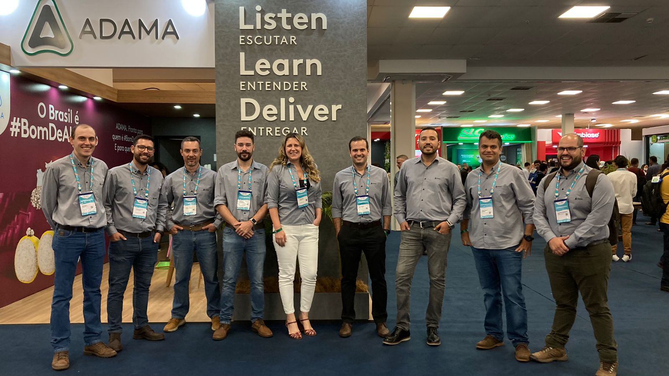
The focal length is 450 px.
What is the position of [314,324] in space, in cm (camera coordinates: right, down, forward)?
(-18, 123, 399)

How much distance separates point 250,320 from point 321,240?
96cm

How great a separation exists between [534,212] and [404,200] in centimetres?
97

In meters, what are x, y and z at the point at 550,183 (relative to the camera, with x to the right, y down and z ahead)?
(1.47, -0.03, 3.04)

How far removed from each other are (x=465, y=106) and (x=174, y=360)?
13.1m

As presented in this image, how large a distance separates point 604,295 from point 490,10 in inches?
178

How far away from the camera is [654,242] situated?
8273mm

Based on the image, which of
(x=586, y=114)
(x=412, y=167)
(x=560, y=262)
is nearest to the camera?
(x=560, y=262)

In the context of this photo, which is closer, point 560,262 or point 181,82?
point 560,262

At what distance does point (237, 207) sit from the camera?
367 cm

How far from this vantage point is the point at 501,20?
6484 millimetres

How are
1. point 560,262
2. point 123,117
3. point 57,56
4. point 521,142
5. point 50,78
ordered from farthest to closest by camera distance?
point 521,142
point 123,117
point 50,78
point 57,56
point 560,262

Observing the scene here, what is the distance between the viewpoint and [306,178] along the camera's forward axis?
370 cm

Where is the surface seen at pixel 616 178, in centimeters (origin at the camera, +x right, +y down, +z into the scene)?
(442, -15, 697)

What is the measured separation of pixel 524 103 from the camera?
14.0 meters

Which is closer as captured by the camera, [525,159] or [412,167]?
[412,167]

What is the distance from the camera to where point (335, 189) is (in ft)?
12.2

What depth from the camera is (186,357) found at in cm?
328

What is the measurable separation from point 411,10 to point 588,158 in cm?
316

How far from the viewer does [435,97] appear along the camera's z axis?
12648 millimetres

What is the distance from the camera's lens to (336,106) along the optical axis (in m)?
4.11

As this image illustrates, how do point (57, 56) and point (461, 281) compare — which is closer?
point (57, 56)

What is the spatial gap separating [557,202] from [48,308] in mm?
4884
